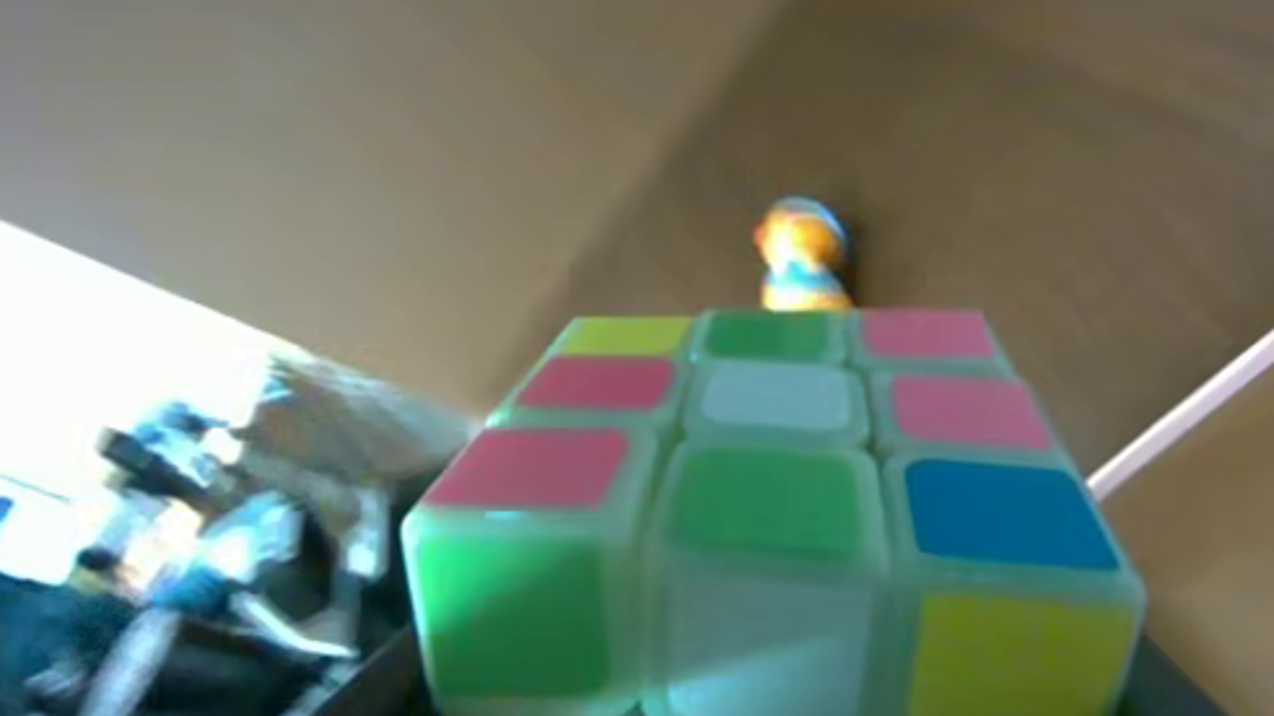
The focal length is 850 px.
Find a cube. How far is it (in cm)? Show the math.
Position in the image: (1013, 582)
Endpoints: (893, 610), (1140, 615)
Apparent size = sqrt((1140 - 893)^2 + (615 - 610)^2) = 247 px
Actual size ≈ 1.8 cm
Distance = focal length * actual size / apparent size = 850 * 1.8 / 247 = 6.2 cm
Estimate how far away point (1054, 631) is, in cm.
6.1
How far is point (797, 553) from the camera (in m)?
0.06
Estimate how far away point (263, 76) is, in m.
0.78
